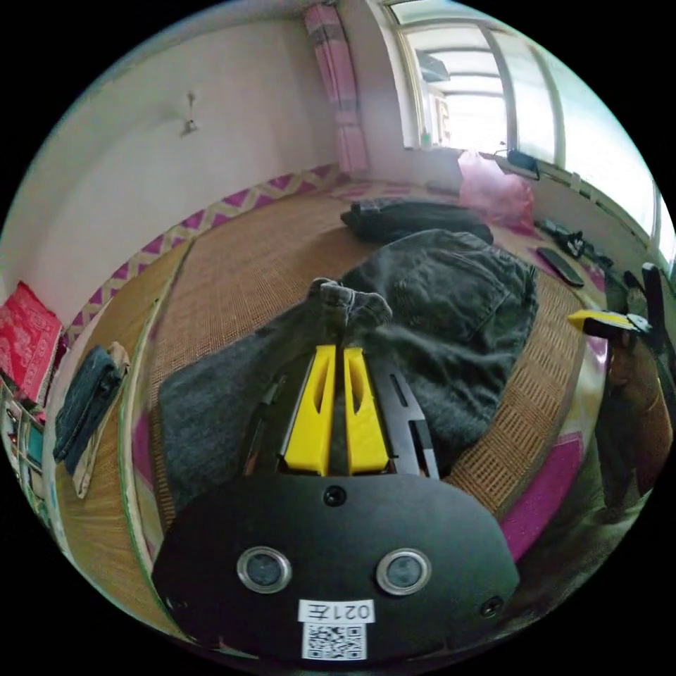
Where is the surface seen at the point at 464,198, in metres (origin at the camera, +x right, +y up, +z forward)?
(0.609, 0.723, 0.719)

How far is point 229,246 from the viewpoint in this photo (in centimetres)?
81.4

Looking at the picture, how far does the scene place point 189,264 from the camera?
80.3cm

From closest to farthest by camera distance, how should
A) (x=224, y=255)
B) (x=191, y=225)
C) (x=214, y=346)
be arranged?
1. (x=214, y=346)
2. (x=224, y=255)
3. (x=191, y=225)

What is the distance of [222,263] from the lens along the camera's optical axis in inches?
26.48

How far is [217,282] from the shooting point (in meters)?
0.563

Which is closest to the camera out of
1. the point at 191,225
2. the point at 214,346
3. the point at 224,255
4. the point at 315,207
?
the point at 214,346

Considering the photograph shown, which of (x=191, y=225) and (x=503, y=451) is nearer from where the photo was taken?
(x=503, y=451)

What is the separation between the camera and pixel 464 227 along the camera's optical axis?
1.425ft

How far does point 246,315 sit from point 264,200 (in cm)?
184.5

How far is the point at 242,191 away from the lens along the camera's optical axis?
4.650 ft

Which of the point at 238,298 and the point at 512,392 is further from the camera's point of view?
the point at 238,298

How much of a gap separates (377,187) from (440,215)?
1.204m

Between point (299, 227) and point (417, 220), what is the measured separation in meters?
0.545

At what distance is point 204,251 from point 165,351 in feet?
2.625

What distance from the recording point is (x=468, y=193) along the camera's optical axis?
684mm

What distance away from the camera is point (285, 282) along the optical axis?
0.471m

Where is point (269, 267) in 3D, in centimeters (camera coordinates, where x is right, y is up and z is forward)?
(-21.6, 22.5, 54.6)

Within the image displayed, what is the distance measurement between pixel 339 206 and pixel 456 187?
2.822 feet

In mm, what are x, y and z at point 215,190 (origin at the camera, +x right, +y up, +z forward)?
(-1162, 1409, 1283)

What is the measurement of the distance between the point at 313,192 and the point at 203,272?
136.9 cm

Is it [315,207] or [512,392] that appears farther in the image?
[315,207]

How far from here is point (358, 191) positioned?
1197mm
